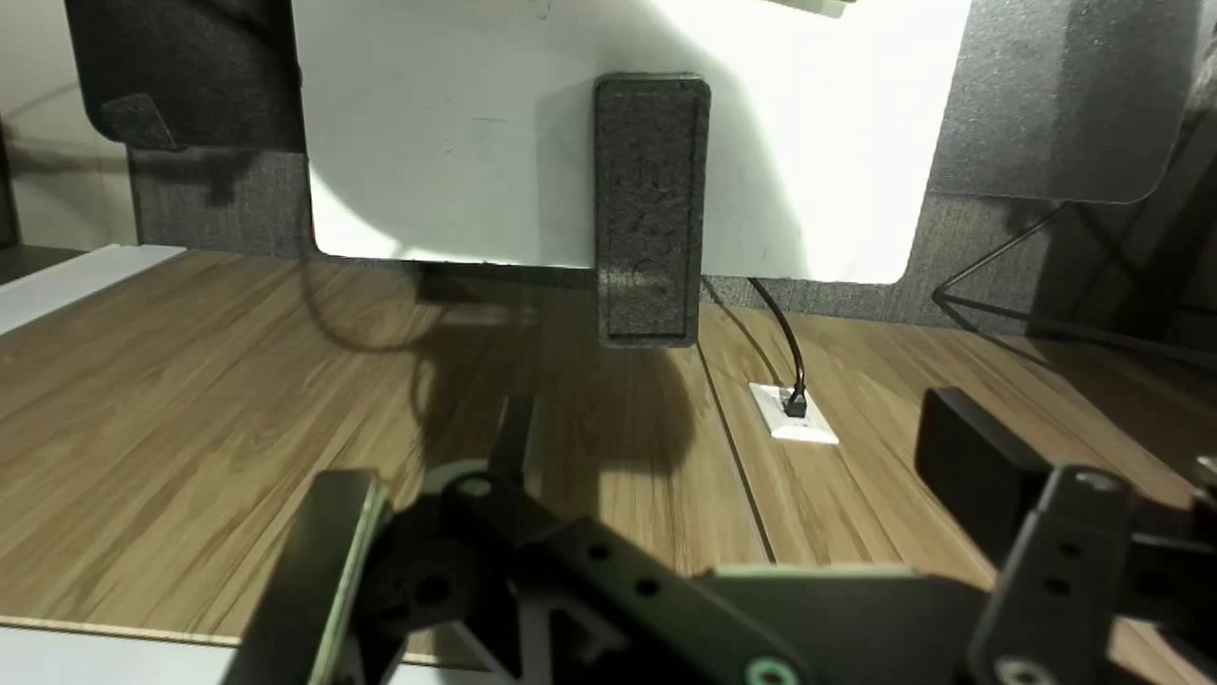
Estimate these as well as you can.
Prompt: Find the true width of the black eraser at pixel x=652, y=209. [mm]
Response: Measured across, the black eraser at pixel x=652, y=209 comes to 51 mm.

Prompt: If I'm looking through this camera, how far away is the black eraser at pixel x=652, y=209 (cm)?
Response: Measured from the camera, the black eraser at pixel x=652, y=209 is 32.9 cm away.

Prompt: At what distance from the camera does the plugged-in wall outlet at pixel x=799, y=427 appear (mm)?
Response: Seen from the camera, the plugged-in wall outlet at pixel x=799, y=427 lies at a depth of 908 mm.

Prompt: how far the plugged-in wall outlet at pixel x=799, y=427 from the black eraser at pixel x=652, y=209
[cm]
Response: Going straight from the plugged-in wall outlet at pixel x=799, y=427 to the black eraser at pixel x=652, y=209 covers 64.5 cm.

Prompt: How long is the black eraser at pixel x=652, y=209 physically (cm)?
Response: Lengthwise, the black eraser at pixel x=652, y=209 comes in at around 12.8 cm.

